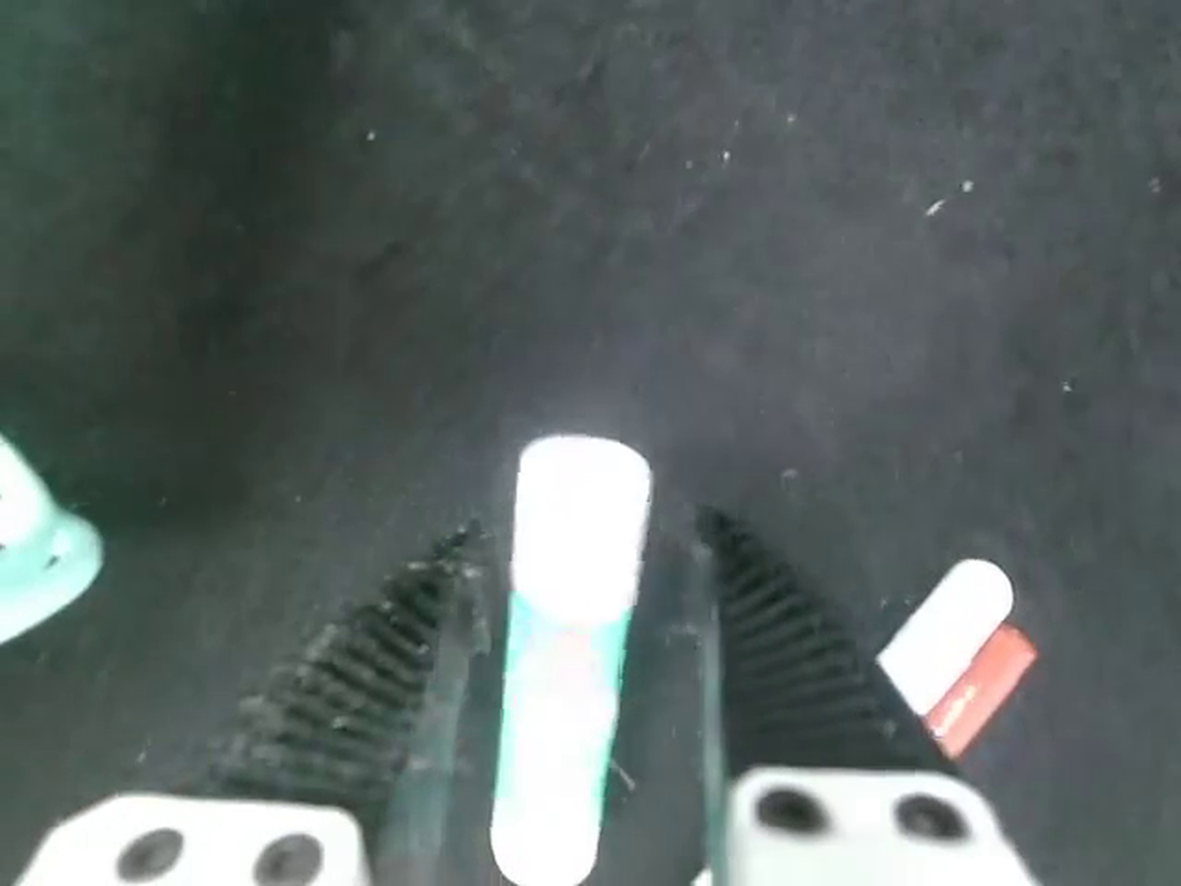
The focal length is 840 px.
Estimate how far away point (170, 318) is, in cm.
13.0
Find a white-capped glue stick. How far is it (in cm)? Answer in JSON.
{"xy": [584, 488], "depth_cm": 12.2}
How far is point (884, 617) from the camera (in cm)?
15.5
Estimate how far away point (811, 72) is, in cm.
12.1
